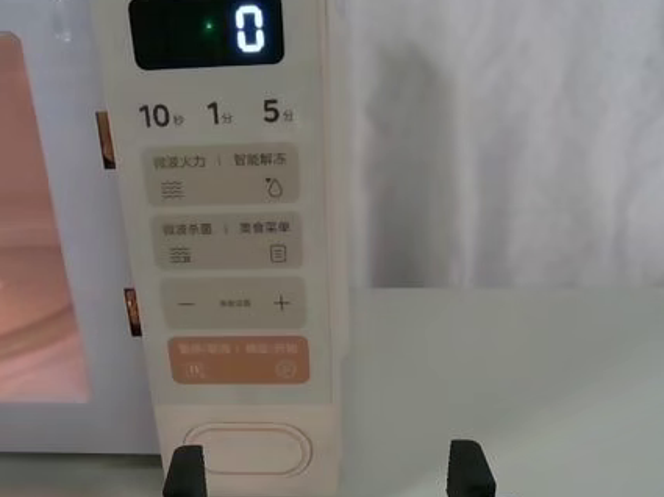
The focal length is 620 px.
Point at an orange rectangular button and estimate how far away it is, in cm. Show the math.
Position in the image: (207, 361)
Edges: (171, 360), (308, 360)
Size in pixels = 308 - 171 = 137 px
Physical size ≈ 5.8 cm
Depth = focal length × physical size / size in pixels = 620 × 5.8 / 137 = 26.2 cm
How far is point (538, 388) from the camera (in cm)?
37.7
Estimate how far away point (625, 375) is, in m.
0.39
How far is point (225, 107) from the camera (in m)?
0.22
